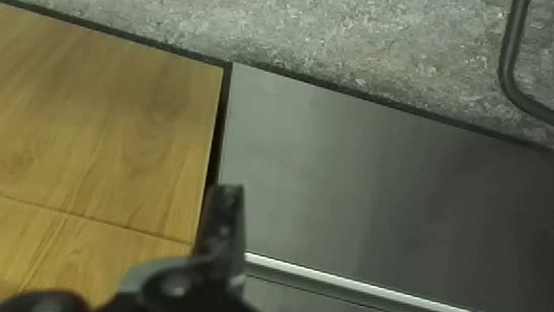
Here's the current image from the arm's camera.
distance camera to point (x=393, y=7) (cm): 130.7
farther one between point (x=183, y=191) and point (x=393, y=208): point (x=393, y=208)
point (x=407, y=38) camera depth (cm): 133.3
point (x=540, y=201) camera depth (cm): 109.1
